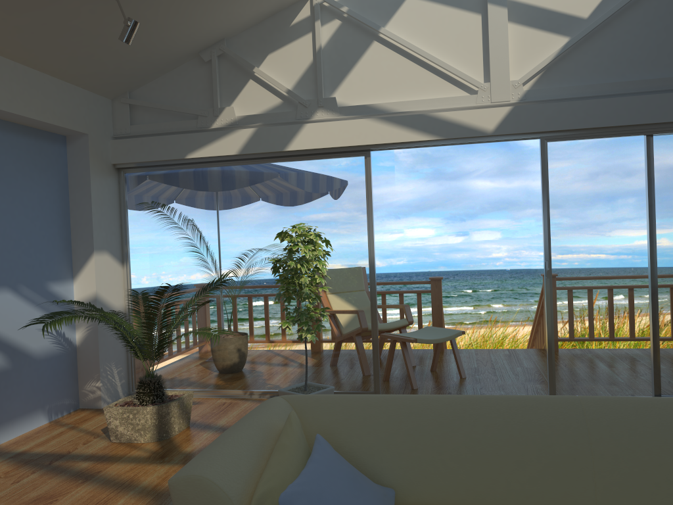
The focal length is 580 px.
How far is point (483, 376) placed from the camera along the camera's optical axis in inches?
206

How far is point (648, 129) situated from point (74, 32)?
13.1 feet

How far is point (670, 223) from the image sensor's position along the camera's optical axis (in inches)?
163

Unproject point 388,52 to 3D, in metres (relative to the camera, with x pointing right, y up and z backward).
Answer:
(0.40, 1.56, -4.54)

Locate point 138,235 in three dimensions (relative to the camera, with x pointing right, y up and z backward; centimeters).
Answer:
(-171, 15, -504)

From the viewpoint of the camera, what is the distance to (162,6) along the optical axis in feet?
13.0

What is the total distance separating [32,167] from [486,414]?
3743mm

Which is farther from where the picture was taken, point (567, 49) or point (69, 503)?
point (567, 49)

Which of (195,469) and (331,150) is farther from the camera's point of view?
(331,150)

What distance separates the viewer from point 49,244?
445 cm

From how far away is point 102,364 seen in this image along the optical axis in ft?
15.5

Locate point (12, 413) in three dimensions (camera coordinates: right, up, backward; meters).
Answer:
(-2.23, -1.11, -4.02)

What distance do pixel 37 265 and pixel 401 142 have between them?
2.87 m

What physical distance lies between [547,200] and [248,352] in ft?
8.71

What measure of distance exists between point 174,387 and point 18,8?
308 centimetres

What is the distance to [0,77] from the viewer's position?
3759mm

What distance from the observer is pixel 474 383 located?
16.4 feet

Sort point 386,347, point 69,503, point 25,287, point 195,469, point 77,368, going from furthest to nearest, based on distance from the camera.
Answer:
point 386,347
point 77,368
point 25,287
point 69,503
point 195,469

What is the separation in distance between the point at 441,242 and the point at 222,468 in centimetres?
961

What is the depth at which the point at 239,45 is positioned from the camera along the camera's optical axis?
15.7 ft

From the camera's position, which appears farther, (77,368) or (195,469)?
(77,368)

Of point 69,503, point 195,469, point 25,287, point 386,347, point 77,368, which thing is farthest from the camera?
point 386,347

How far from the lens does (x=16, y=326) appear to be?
4080mm
